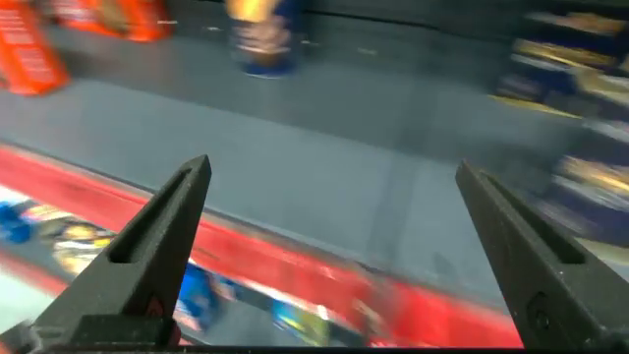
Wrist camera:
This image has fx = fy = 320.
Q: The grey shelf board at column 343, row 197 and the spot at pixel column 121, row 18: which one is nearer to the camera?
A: the grey shelf board at column 343, row 197
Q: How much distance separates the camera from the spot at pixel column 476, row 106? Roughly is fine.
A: 39 cm
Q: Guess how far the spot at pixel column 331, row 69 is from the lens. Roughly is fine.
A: 45 cm
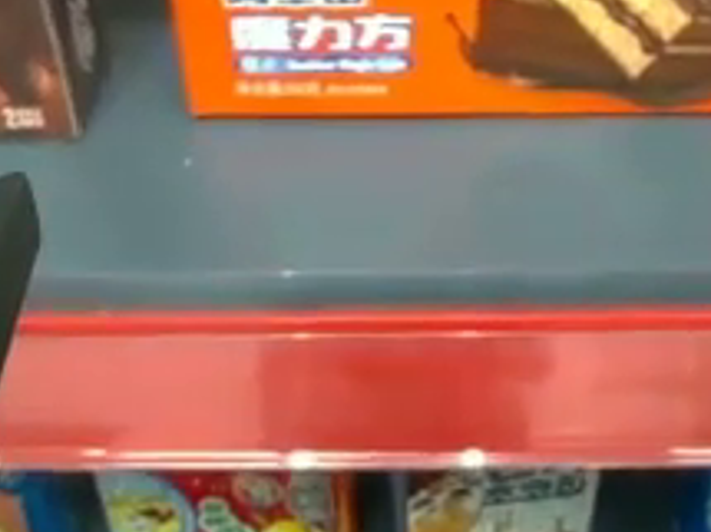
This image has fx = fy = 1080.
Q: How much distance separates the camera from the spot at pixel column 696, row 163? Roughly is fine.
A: 30 cm
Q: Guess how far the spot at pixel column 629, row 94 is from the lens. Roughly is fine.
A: 31 cm
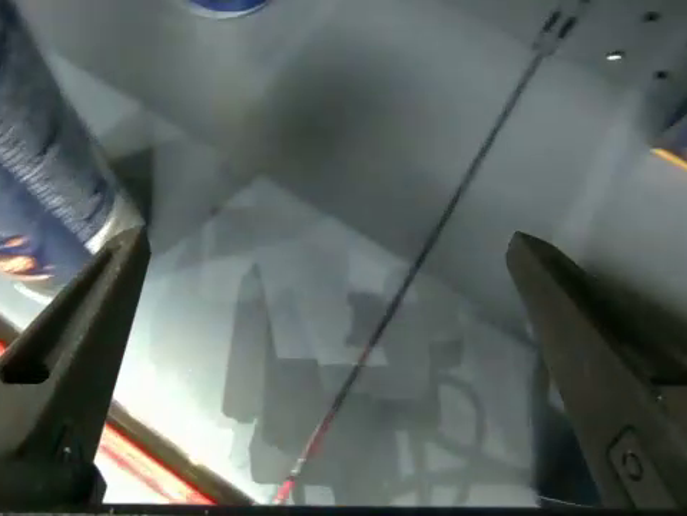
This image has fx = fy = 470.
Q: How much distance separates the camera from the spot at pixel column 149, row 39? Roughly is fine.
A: 29 cm
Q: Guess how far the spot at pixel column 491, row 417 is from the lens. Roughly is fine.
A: 23 cm
